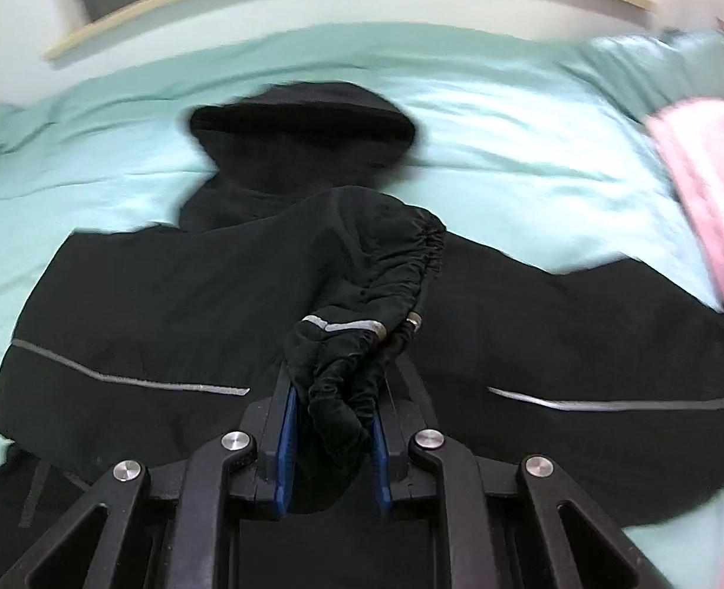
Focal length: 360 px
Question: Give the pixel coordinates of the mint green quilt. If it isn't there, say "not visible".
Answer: <499, 140>

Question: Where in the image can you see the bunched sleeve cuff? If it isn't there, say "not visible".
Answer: <340, 352>

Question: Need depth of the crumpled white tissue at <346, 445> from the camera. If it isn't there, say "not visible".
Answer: not visible

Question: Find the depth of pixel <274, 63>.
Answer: 509 millimetres.

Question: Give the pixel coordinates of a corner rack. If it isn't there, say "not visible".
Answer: not visible

